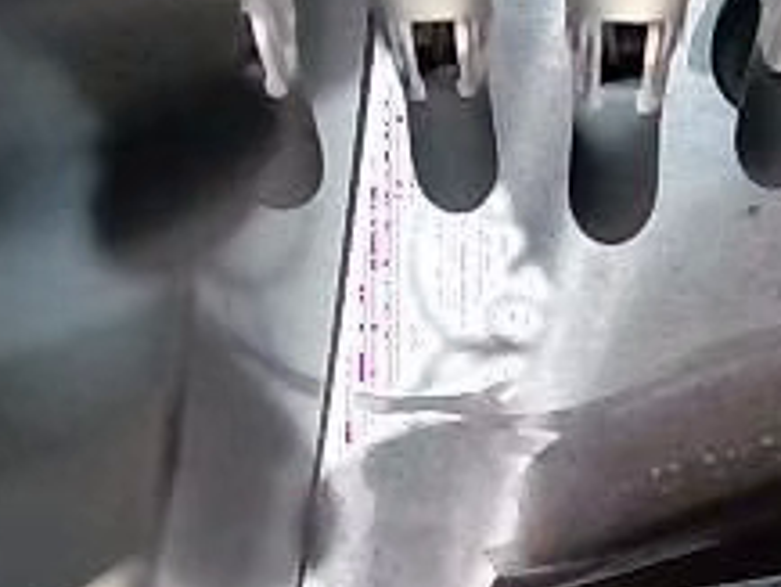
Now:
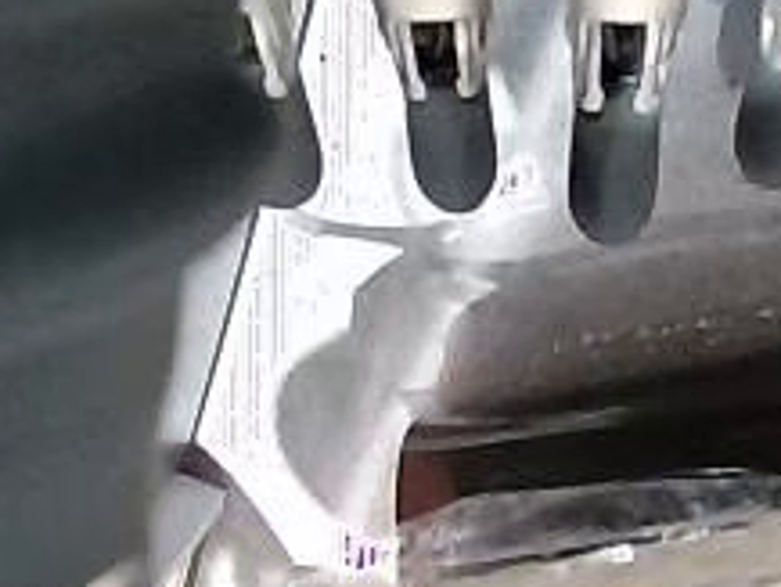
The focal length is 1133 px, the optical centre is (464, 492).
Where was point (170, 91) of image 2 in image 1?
on the gripper
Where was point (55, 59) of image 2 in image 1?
on the gripper
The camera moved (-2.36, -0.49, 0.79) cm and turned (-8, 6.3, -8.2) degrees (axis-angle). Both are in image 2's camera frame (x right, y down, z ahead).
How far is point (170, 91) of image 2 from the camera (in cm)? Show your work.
Match in image 1: it moves with the camera, so can't triangulate
Depth by eye ≈ 6.1 cm
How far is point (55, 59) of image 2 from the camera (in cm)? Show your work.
Match in image 1: it moves with the camera, so can't triangulate
Depth by eye ≈ 5.6 cm
